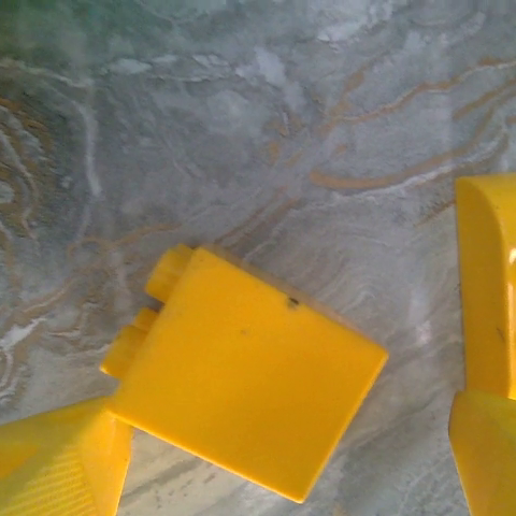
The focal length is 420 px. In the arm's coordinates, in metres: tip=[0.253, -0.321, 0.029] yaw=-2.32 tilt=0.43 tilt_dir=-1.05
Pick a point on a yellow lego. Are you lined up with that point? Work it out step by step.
Yellow lego: pixel (240, 375)
Where the gripper would land: (288, 417)
Gap right in the image: about -0.011 m
Gap up in the image: about 0.016 m
Image right, in the arm's axes = (cos(yaw), sin(yaw)) = (cos(-2.32), sin(-2.32)) = (-0.681, -0.732)
Image up, in the arm's axes = (-sin(yaw), cos(yaw)) = (0.732, -0.681)
Move = gap right * image right + gap up * image up = -0.011 * (-0.681, -0.732) + 0.016 * (0.732, -0.681) = (0.019, -0.003) m
Target = tip + move = (0.253, -0.321) + (0.019, -0.003) = (0.272, -0.324) m
Length of the move = sqrt(0.019^2 + (-0.003)^2) = 0.019 m
Lined up (within 0.02 m)? 0.019 < 0.02, so yes
